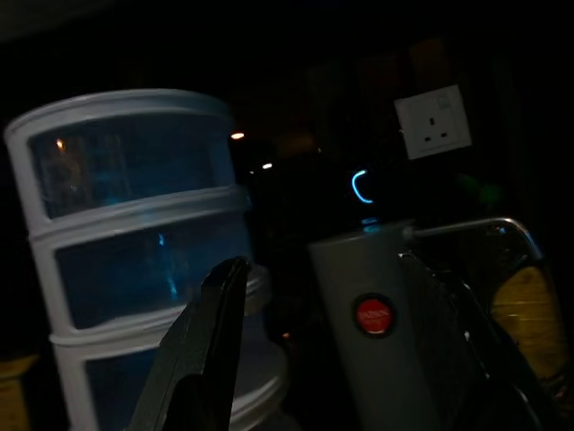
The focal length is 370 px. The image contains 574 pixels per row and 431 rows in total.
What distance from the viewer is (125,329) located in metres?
0.360

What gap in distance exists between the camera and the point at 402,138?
0.552 meters

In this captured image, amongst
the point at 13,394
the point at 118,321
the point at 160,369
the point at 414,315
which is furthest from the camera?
the point at 13,394

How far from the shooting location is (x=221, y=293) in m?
0.084

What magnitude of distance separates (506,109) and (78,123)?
0.566 meters

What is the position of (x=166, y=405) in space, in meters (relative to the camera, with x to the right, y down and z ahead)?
(-0.022, 0.032, 0.062)

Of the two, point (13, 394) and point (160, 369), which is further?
point (13, 394)

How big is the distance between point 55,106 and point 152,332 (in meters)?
0.267

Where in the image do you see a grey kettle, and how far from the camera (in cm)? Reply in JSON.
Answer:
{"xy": [372, 314], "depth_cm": 42.2}

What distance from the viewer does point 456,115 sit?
54.0 centimetres

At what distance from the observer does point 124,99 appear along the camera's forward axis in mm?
388

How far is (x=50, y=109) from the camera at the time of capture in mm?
395

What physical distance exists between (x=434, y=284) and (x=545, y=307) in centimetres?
43.6

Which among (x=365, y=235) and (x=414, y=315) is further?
(x=365, y=235)

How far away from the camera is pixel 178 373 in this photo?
0.218 ft

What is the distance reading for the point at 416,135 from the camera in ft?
1.797

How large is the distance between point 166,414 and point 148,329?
33.2 centimetres

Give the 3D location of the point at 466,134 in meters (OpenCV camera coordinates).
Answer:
(0.258, -0.121, 0.534)
